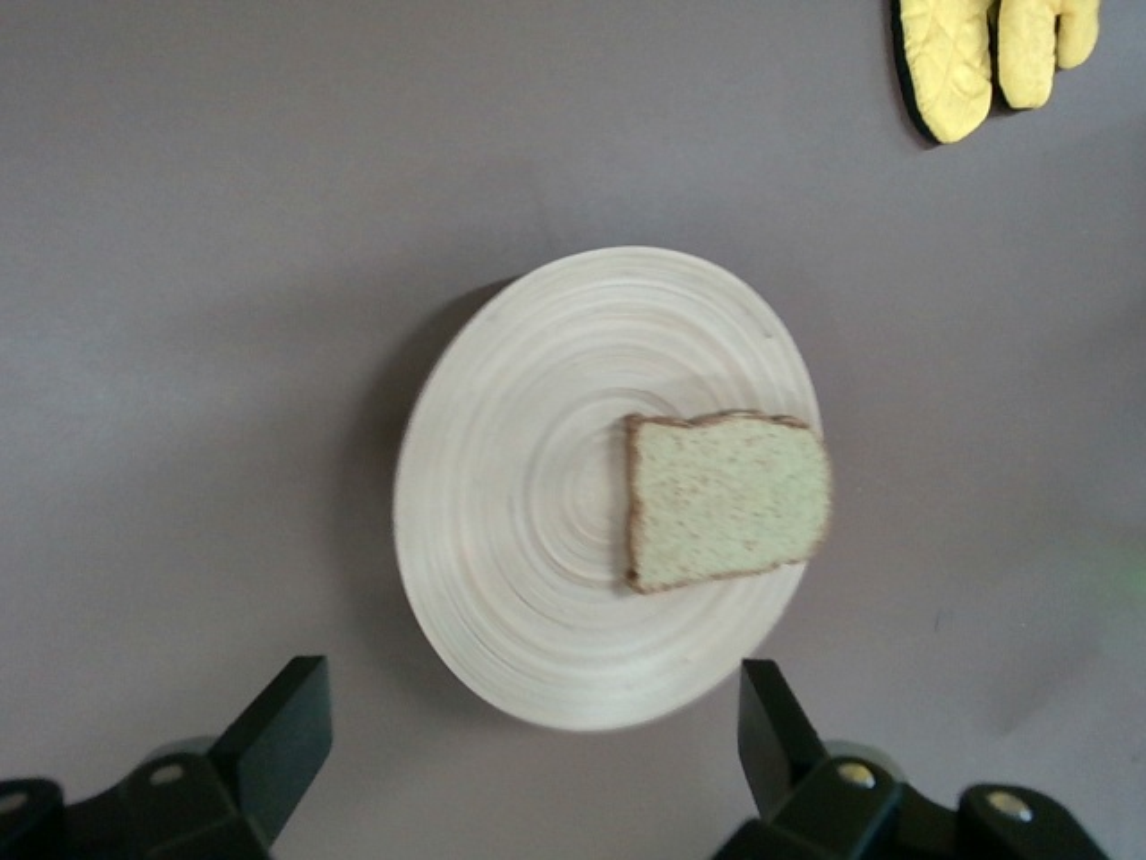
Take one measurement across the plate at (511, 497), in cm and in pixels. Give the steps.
Real size ≈ 30.0 cm
Edge pixels: (573, 730), (634, 248)
Apparent size = sqrt((634 - 573)^2 + (730 - 248)^2) = 486 px
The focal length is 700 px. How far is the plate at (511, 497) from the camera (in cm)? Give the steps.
Distance = focal length * real size / apparent size = 700 * 30.0 / 486 = 43.2 cm
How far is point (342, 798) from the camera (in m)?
0.410
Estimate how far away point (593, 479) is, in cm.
45.0
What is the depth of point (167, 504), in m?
0.350
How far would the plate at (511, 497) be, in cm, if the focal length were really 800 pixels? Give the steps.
Distance = focal length * real size / apparent size = 800 * 30.0 / 486 = 49.4 cm
